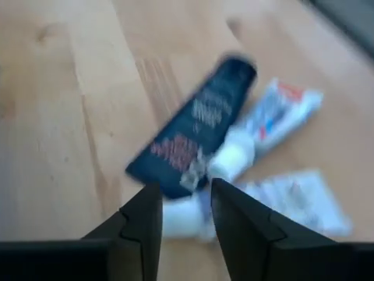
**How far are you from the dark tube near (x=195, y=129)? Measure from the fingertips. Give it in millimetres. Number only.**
51

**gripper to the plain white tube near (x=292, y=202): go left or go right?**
right

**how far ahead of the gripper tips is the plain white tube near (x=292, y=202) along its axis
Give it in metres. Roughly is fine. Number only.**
0.02

